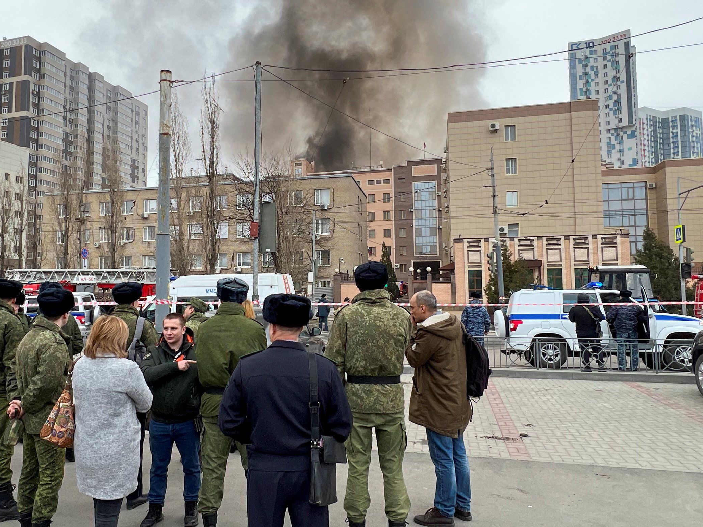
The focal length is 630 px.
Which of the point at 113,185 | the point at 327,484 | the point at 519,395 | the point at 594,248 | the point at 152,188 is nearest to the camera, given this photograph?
the point at 327,484

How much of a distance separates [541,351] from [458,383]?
39.5ft

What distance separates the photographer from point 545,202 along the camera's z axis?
175 ft

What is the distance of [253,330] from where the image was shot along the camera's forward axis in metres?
5.23

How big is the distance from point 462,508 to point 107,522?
2.98 metres

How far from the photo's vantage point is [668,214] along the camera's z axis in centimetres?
6806

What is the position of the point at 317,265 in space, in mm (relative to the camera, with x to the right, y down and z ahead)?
(-2951, 122, 52928)

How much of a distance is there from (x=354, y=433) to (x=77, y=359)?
207 centimetres

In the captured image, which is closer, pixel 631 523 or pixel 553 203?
pixel 631 523

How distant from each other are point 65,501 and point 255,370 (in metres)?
3.51

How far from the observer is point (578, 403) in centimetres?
1109

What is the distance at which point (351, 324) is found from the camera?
495 cm

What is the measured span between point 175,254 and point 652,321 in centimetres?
2962

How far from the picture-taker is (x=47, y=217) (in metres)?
57.8

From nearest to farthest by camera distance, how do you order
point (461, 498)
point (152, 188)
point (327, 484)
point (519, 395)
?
point (327, 484)
point (461, 498)
point (519, 395)
point (152, 188)

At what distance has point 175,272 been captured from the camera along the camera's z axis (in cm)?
3902

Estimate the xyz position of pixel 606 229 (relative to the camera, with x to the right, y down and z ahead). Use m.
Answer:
(20.69, -2.93, 53.84)

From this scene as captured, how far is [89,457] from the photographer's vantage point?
3.90 m

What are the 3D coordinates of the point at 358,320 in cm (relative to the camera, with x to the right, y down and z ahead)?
(4, 43, 492)

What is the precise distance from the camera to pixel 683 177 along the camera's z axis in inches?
2565

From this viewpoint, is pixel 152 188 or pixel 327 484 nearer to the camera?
pixel 327 484

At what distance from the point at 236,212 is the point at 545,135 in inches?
1119

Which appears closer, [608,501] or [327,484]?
[327,484]
